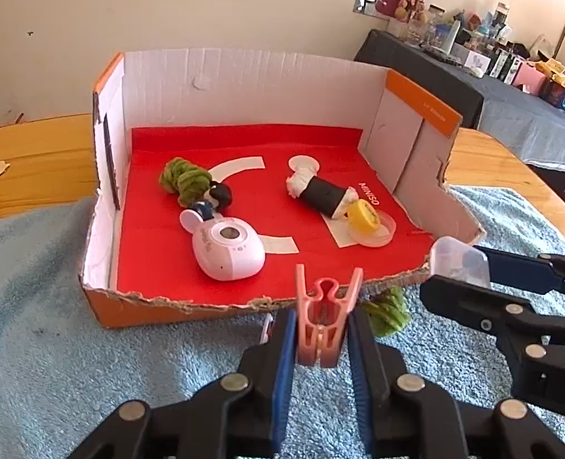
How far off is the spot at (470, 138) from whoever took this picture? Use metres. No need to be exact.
Around 0.56 metres.
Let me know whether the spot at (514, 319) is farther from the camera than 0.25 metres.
no
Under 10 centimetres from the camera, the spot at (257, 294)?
no
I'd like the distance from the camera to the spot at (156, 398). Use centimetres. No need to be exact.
Roughly 17 centimetres.
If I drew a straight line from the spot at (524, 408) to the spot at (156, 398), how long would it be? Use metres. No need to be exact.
0.18 metres
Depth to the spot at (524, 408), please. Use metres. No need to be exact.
Maybe 0.06 metres.
